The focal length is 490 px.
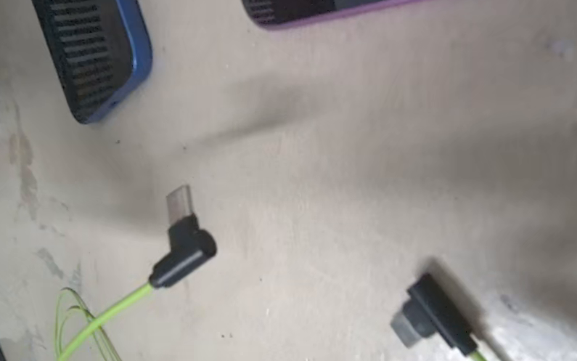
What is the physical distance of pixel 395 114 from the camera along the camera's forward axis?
12.3 cm

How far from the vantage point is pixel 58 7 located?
8.64 inches

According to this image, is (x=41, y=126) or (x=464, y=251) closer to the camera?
(x=464, y=251)

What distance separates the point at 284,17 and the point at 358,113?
3.2 cm

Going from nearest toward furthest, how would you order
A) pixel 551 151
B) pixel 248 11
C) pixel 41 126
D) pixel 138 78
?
pixel 551 151 < pixel 248 11 < pixel 138 78 < pixel 41 126

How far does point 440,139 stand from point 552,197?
2.6 centimetres

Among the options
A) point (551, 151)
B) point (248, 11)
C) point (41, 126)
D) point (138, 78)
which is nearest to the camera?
point (551, 151)

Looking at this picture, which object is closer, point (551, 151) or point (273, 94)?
point (551, 151)

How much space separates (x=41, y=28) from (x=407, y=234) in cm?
20.2

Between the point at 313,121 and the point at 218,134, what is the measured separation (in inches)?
1.77

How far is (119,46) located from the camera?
19.3cm

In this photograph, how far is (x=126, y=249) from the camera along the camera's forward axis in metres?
0.242

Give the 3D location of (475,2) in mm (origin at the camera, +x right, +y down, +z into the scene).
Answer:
(39, -35, 105)

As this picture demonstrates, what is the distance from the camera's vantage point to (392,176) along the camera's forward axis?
128 millimetres

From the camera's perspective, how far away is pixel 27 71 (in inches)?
11.03

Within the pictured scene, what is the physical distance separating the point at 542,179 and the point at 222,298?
12.8 centimetres

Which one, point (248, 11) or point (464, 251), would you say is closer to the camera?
point (464, 251)

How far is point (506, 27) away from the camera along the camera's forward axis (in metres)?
0.102

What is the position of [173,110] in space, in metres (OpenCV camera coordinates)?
(-0.045, -0.025, 0.189)

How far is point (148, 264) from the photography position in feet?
0.755

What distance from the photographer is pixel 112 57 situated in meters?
0.198

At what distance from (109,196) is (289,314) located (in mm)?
122

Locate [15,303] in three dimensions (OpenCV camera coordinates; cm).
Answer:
(-23.3, 9.8, 41.1)
